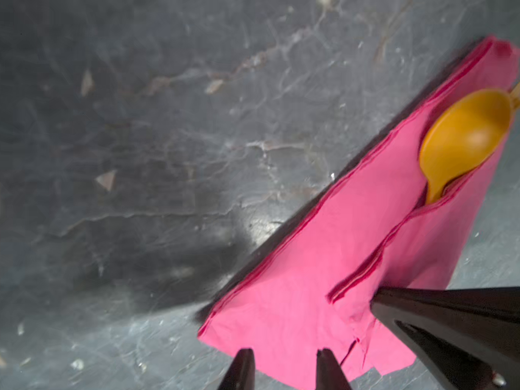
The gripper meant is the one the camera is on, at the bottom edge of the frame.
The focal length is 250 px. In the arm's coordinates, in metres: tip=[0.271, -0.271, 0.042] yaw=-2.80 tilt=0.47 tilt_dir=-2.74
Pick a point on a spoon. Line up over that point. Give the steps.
Spoon: at (462, 139)
Going straight down, the gripper lands at: (252, 311)
Offset right in the picture ≈ 0.107 m
Offset up in the picture ≈ 0.066 m
Picture right, in the arm's axes = (cos(yaw), sin(yaw)) = (cos(-2.80), sin(-2.80)) = (-0.942, -0.335)
Picture up, in the arm's axes = (-sin(yaw), cos(yaw)) = (0.335, -0.942)
Move = offset right × picture right + offset up × picture up = 0.107 × (-0.942, -0.335) + 0.066 × (0.335, -0.942) = (-0.079, -0.098) m
Target = tip + move = (0.271, -0.271) + (-0.079, -0.098) = (0.192, -0.369) m
Length of the move = √((-0.079)² + (-0.098)²) = 0.126 m
Already lined up (within 0.02 m)? 0.126 ≥ 0.02, so no
